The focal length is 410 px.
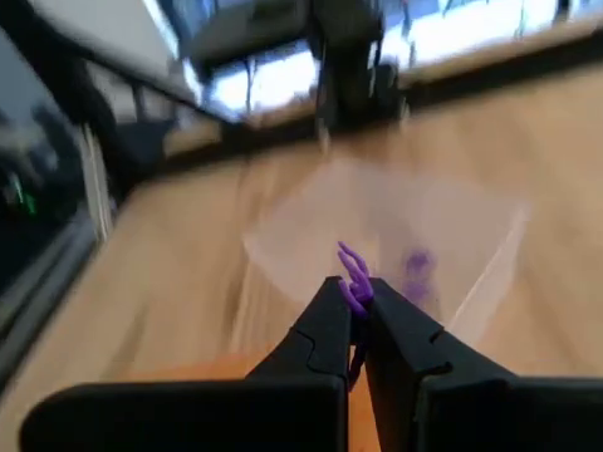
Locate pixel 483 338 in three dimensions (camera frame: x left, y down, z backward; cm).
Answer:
(-12.5, 7.7, -27.3)

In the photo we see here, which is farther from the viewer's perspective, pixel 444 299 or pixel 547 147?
pixel 547 147

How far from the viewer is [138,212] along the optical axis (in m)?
0.581

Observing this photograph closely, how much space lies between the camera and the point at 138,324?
40.4 centimetres

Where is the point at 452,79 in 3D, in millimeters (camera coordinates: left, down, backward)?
(-206, -199, -541)

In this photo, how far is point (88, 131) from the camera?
57.4 centimetres

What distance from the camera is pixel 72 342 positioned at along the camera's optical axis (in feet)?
1.369

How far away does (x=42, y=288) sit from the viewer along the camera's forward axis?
6.835 feet

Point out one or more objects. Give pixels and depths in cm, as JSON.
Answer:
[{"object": "purple trinket", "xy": [363, 289], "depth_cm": 9.6}]

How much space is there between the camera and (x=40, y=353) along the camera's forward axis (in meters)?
0.420

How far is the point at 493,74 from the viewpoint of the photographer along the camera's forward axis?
519mm

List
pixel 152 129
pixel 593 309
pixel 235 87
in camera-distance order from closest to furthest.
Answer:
1. pixel 593 309
2. pixel 152 129
3. pixel 235 87

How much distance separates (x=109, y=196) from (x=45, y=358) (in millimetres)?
254

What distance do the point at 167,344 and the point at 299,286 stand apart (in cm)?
12.9

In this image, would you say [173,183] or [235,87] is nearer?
[173,183]

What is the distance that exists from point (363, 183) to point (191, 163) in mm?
324

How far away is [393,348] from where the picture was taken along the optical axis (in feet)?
0.230

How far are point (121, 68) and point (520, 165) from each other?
48.8 cm
